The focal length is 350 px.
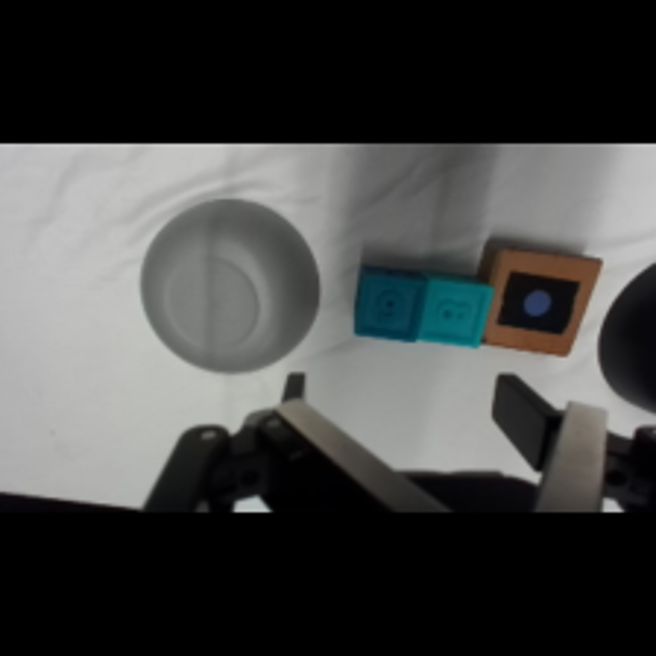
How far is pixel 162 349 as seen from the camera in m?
0.394

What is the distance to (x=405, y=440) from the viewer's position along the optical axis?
0.412 metres

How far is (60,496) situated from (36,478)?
0.037m

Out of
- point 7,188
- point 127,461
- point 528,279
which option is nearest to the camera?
point 528,279

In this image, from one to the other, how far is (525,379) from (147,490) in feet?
1.565

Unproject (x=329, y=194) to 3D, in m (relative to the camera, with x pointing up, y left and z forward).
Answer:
(0.131, 0.000, 0.335)

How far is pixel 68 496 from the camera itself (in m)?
0.467

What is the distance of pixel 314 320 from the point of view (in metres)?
0.368

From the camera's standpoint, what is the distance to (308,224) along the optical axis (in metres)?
0.344

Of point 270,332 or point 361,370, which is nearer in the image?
point 270,332

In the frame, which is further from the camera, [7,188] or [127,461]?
[127,461]

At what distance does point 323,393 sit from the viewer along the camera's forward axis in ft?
1.311

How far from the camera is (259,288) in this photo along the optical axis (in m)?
0.305

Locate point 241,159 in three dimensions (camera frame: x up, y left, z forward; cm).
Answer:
(16.1, 8.2, 32.9)

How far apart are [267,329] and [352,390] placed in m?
0.130

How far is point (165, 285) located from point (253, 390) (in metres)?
0.156

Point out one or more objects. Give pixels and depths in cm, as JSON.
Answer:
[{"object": "grey bowl", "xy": [229, 285], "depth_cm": 30.1}]

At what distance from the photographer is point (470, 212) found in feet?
1.091
